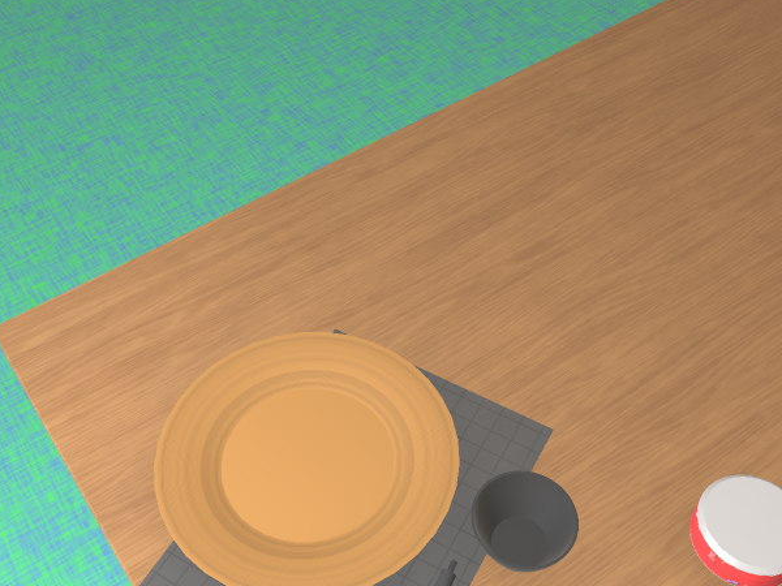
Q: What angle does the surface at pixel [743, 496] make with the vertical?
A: 90°
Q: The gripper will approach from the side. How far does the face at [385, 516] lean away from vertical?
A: 73°
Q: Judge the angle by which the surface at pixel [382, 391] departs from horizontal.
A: 15°
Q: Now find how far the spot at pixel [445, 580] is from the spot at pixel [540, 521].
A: 9.5cm
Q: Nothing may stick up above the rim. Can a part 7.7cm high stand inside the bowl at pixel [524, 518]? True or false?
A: false
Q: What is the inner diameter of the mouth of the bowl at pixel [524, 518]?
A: 7.8cm
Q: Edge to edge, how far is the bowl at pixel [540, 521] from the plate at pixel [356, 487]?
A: 2.7cm
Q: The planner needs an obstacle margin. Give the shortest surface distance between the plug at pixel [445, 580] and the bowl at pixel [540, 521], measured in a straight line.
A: 2.6cm
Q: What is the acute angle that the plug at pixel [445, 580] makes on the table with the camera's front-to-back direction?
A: 26°
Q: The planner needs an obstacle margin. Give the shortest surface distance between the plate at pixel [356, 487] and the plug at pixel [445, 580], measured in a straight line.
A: 2.2cm
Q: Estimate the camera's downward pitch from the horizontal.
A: 50°
